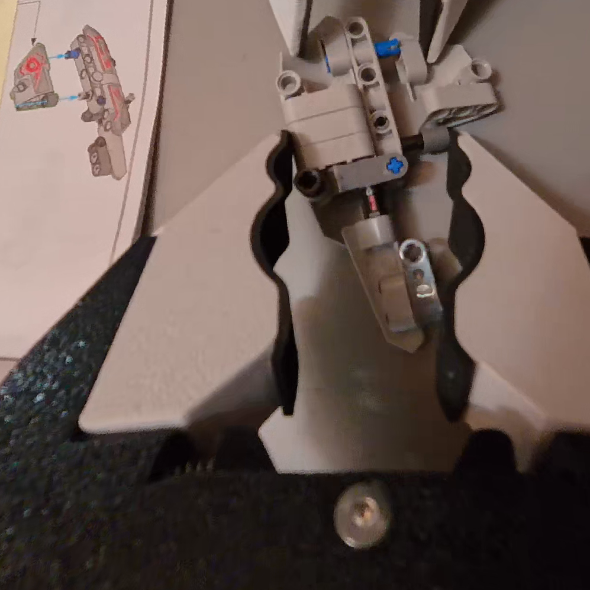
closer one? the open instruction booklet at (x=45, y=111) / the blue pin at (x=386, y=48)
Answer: The blue pin is closer to the camera.
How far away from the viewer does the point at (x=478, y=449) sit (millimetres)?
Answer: Roughly 62 millimetres from the viewpoint.
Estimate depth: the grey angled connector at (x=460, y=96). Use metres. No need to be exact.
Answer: Close to 0.13 metres.
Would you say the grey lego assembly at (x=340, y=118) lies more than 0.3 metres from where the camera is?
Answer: No
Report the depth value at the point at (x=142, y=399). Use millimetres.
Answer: I'd estimate 74 millimetres.
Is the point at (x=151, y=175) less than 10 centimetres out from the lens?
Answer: No
